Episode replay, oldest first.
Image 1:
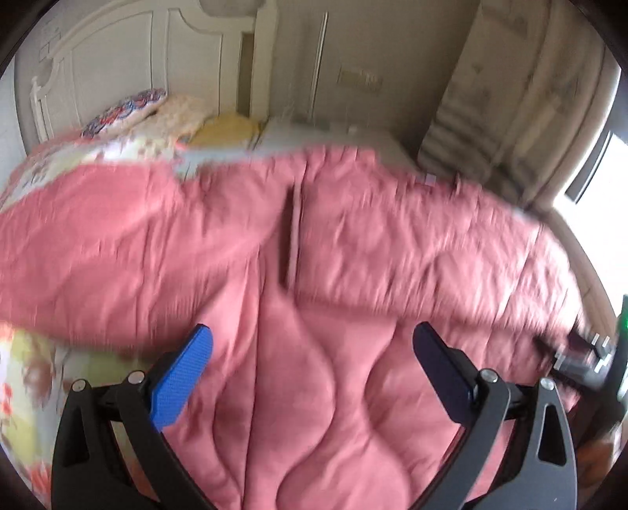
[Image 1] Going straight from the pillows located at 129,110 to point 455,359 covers 36.2 in.
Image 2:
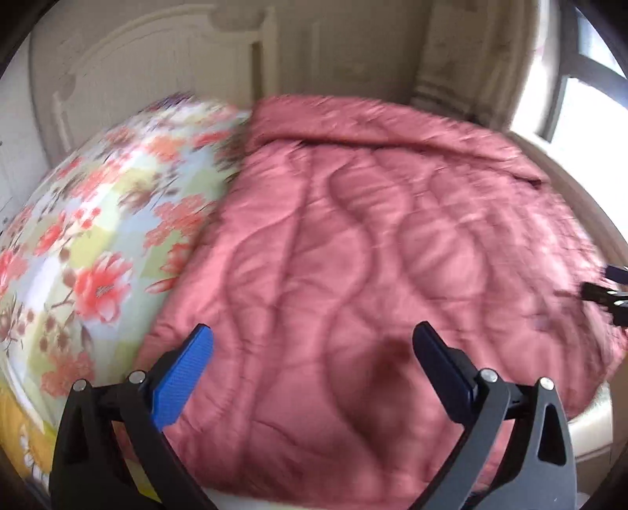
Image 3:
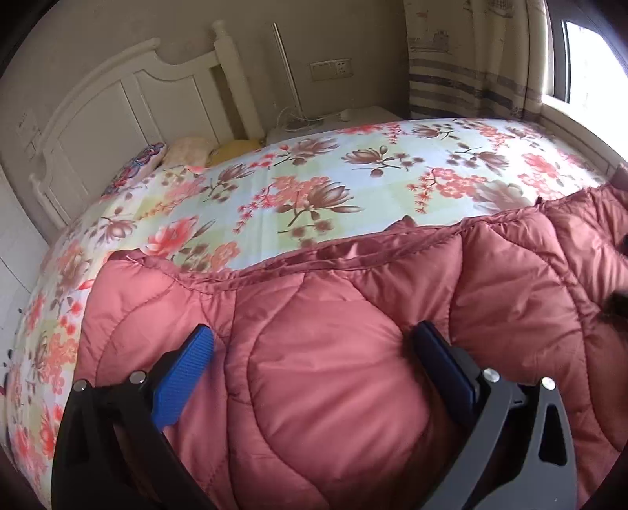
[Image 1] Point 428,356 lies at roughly 3.5 in from the camera.
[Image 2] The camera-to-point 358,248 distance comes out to 6.4 in.
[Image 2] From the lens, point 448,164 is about 10.6 in away.
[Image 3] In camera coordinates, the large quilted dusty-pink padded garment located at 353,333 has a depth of 4.3 in.
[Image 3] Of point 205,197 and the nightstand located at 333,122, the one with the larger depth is the nightstand located at 333,122.
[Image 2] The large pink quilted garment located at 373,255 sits 6.2 in from the camera.
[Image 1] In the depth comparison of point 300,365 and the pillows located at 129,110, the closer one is point 300,365.
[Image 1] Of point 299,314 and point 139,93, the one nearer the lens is point 299,314.
